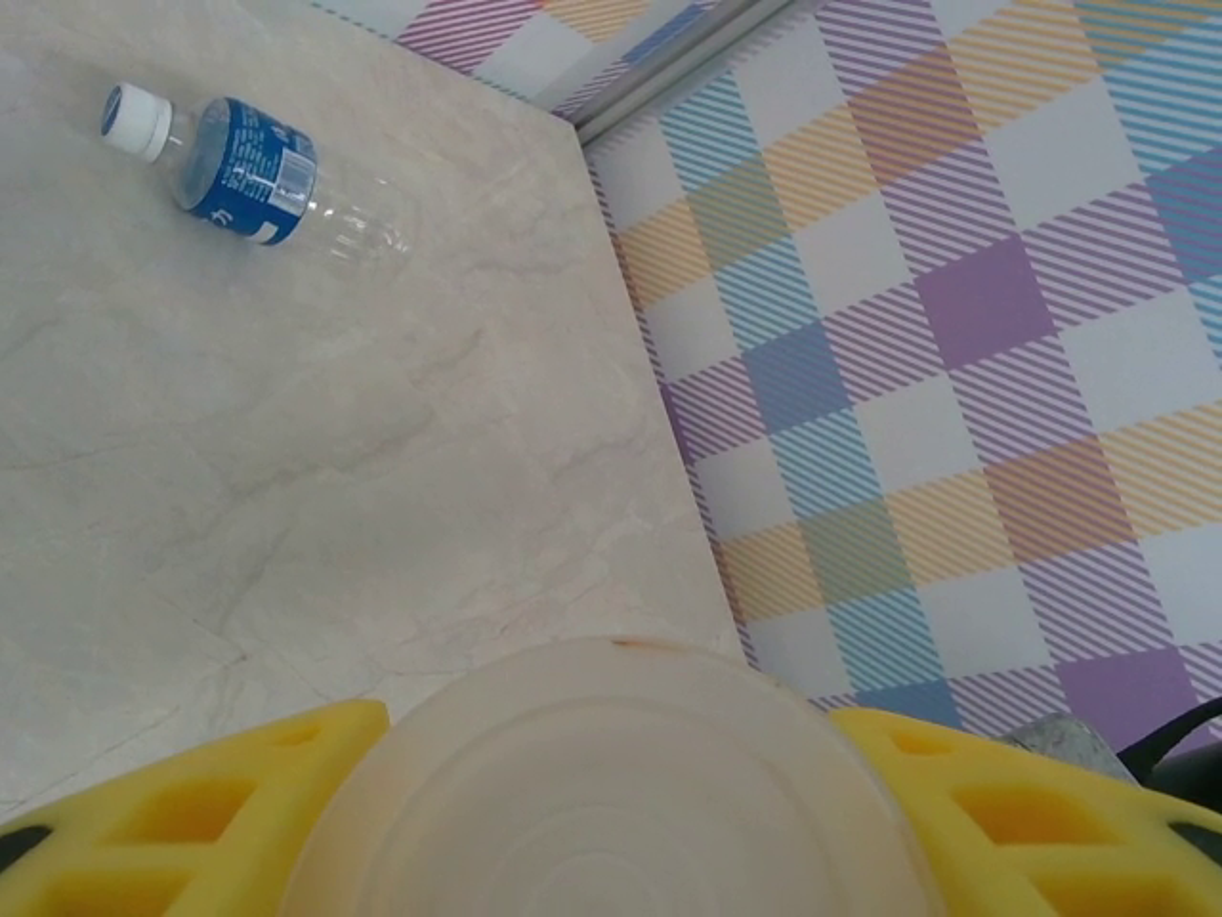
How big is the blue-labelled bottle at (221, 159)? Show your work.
True size ≈ 20.1 cm
Edge pixels: (108, 103), (407, 252)
Apparent size = √((407 - 108)² + (252 - 103)²) = 334 px
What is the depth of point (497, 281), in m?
0.60
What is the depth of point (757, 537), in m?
0.76
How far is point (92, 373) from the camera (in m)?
0.34
